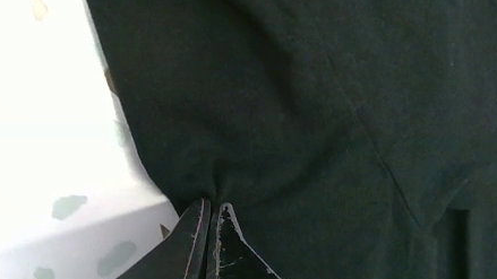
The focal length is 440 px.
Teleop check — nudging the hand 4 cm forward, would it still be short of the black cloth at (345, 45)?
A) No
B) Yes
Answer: B
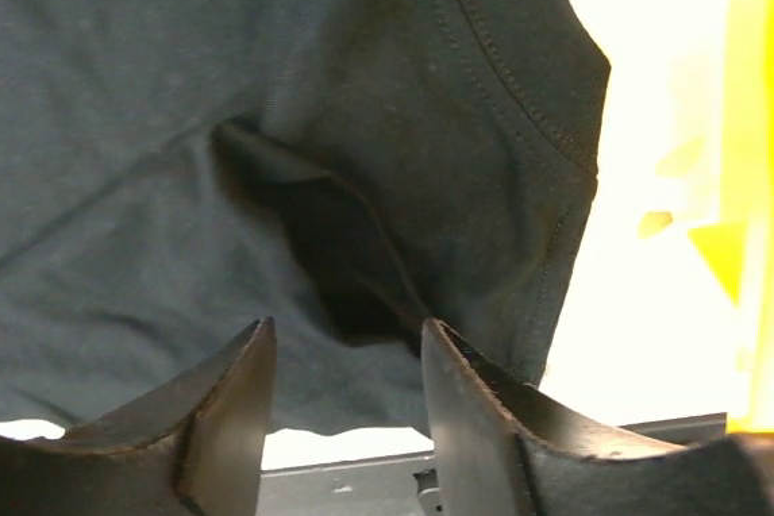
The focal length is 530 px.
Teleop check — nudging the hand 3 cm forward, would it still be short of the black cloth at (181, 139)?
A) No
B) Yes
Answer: B
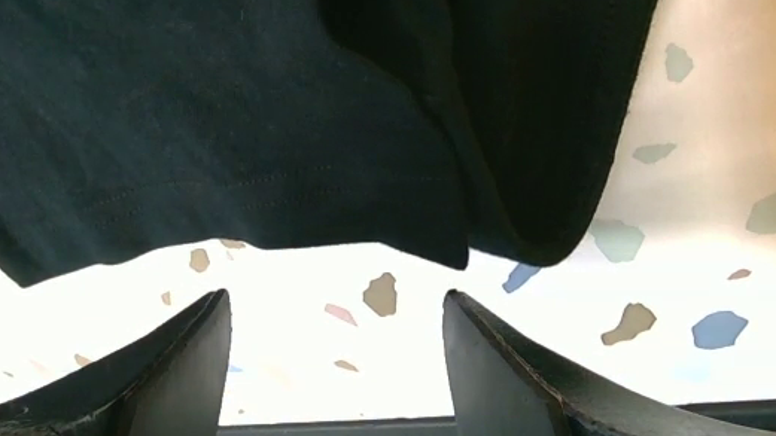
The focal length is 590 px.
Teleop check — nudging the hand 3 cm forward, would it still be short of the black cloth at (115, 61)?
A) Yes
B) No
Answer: A
